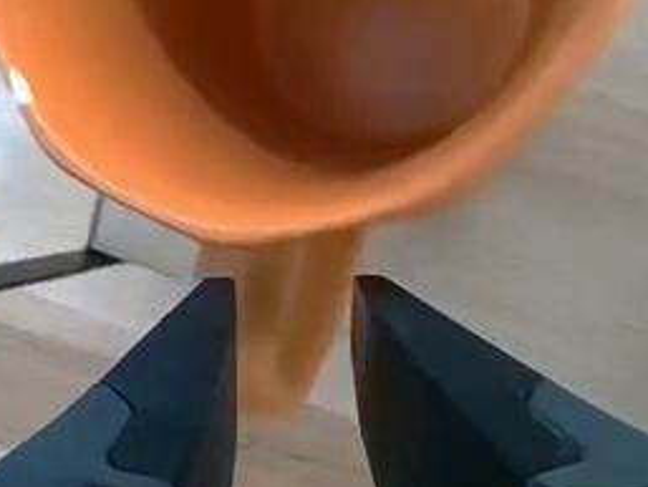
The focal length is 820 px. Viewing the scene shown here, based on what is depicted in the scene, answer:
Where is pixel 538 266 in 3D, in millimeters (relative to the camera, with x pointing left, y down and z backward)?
(-55, 5, -224)

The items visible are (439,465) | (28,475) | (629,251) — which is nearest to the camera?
(28,475)

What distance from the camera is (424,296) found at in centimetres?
23.3

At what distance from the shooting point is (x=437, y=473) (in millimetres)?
80

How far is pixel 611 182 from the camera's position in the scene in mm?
213

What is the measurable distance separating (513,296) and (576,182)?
0.034 m

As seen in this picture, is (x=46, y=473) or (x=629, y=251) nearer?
(x=46, y=473)

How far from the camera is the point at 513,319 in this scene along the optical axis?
8.94 inches

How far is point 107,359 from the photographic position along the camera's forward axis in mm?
276

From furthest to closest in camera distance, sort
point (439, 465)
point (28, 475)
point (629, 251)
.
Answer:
point (629, 251) → point (439, 465) → point (28, 475)

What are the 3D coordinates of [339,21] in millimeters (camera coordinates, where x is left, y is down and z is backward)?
(-3, -52, -188)

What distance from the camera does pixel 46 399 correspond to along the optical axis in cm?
28.5

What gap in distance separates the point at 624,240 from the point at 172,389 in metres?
0.168

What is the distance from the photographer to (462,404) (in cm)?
7.4

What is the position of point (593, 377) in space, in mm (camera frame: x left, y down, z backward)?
(-67, 33, -219)

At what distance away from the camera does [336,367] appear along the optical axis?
253 mm

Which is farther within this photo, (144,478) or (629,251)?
(629,251)

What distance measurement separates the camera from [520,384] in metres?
0.079

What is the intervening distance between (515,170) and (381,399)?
138 mm

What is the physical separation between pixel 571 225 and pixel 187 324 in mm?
153

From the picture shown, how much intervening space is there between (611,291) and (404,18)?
0.088 m

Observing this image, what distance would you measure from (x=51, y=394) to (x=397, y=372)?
22.5cm

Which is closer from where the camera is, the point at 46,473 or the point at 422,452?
the point at 46,473
